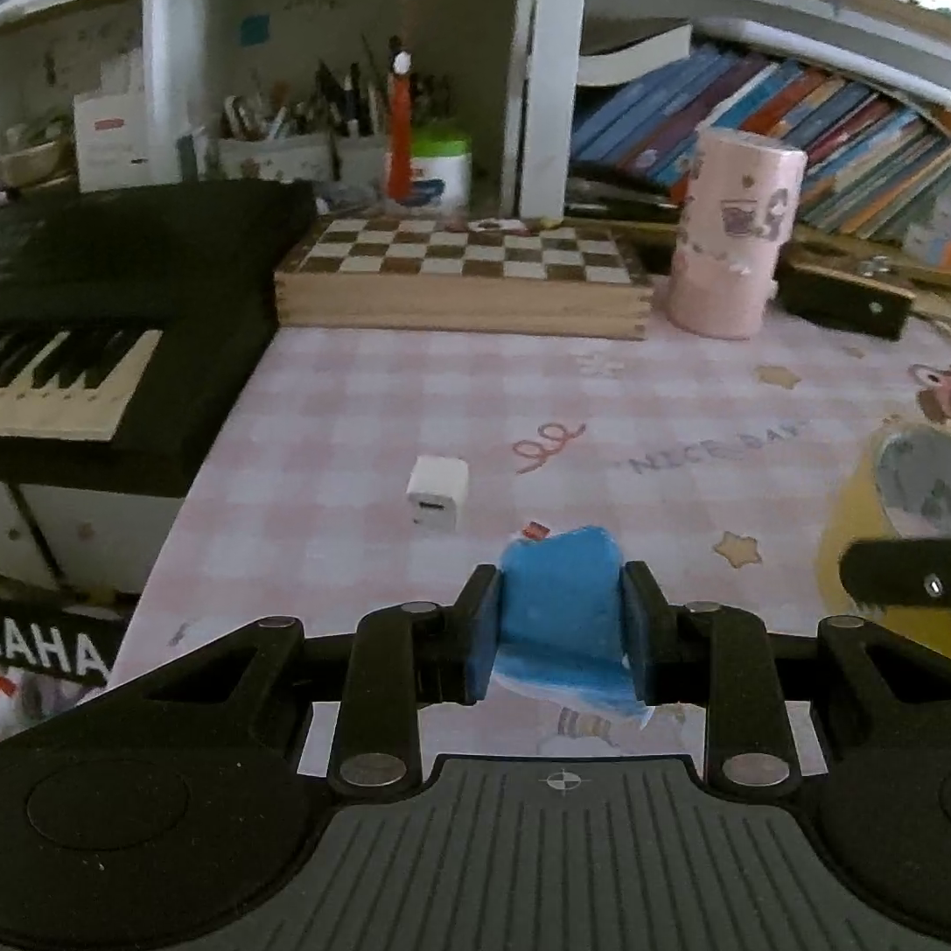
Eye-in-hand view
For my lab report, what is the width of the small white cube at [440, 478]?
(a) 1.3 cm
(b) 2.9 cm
b

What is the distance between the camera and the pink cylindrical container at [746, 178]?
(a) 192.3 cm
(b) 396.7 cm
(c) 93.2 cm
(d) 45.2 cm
d

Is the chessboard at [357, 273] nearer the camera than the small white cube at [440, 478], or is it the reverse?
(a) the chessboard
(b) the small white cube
b

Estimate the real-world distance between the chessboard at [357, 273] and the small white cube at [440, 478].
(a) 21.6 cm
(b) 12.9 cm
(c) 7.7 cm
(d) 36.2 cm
a

